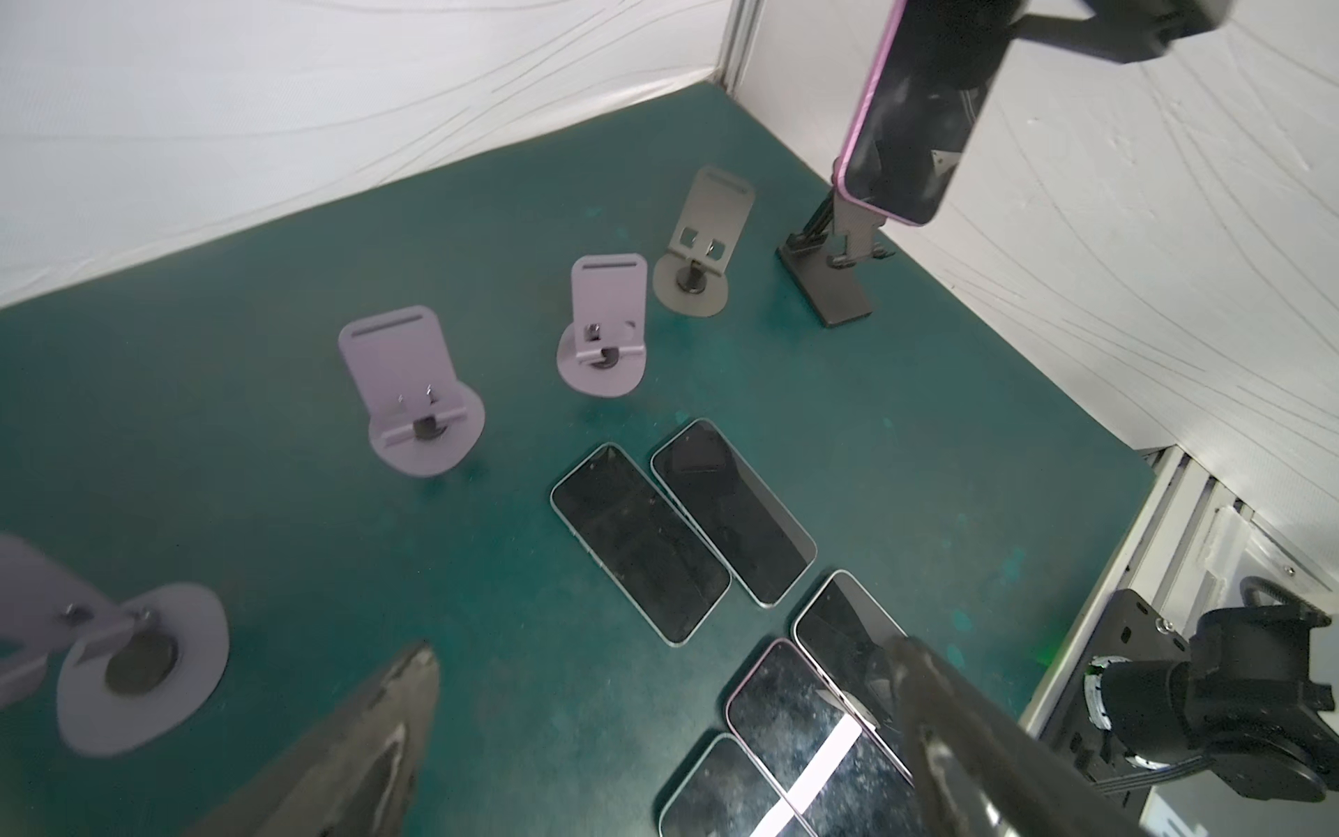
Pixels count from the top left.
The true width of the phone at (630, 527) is 7 centimetres.
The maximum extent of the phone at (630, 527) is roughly 15 centimetres.
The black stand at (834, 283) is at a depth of 54 centimetres.
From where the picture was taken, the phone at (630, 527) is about 38 centimetres away.
